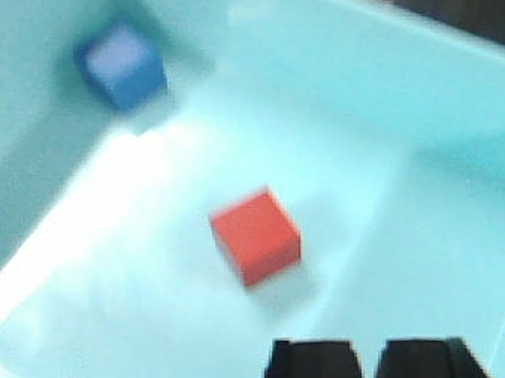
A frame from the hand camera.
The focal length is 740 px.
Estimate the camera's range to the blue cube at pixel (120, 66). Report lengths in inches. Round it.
Approx. 17 inches

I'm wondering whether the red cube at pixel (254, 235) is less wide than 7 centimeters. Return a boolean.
True

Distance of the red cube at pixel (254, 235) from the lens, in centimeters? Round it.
Approx. 38 centimeters

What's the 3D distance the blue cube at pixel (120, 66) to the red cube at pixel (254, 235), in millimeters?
Approx. 138 millimeters

